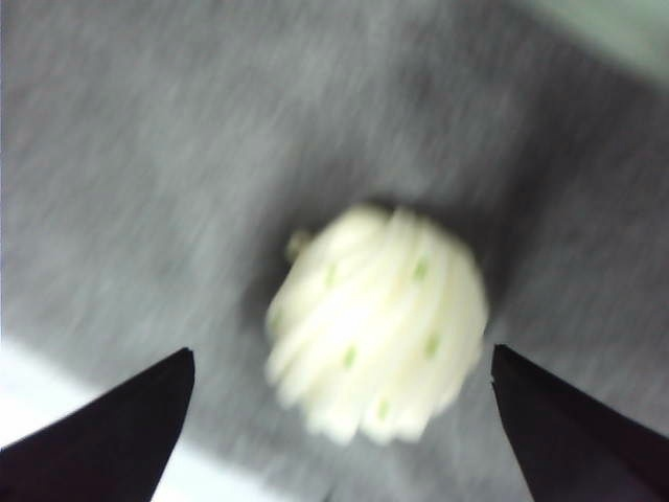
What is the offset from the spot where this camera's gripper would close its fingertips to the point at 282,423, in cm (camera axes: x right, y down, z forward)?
(-1.9, 2.3, 2.1)

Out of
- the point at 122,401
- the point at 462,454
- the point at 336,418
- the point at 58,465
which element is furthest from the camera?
the point at 462,454

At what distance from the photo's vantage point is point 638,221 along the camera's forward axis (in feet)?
0.415

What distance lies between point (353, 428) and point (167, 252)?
72 millimetres

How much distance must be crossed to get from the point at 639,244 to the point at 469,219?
0.045 m

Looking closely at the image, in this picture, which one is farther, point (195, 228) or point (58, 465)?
point (195, 228)

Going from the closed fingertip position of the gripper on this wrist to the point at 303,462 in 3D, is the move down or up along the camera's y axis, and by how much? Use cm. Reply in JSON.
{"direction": "down", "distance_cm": 3.6}

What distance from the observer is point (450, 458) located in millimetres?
143

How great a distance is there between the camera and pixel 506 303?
0.437 feet

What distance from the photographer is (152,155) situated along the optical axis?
132 millimetres

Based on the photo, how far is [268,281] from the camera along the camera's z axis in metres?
0.137

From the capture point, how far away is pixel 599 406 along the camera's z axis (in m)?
0.090

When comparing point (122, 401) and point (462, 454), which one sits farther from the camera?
point (462, 454)

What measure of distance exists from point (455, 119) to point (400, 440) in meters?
0.095

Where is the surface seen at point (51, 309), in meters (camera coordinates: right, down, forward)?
(-0.088, 0.018, 0.143)

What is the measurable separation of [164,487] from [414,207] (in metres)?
0.118

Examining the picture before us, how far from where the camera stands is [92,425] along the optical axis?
84 mm

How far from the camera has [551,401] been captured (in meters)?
0.092

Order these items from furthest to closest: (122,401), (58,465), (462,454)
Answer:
1. (462,454)
2. (122,401)
3. (58,465)

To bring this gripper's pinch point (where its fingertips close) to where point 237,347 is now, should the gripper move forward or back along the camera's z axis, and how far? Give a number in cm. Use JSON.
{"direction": "forward", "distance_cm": 1.8}

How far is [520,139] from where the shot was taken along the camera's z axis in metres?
0.125

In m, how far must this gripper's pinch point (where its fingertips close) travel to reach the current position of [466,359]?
0.031

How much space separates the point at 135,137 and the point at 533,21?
109mm

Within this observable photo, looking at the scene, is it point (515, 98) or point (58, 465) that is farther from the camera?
point (515, 98)

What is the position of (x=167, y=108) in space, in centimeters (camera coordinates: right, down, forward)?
(-4.8, -3.9, 12.9)

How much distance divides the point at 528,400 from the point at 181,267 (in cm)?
9.8

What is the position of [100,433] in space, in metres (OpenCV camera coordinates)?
(-0.042, 0.032, 0.083)
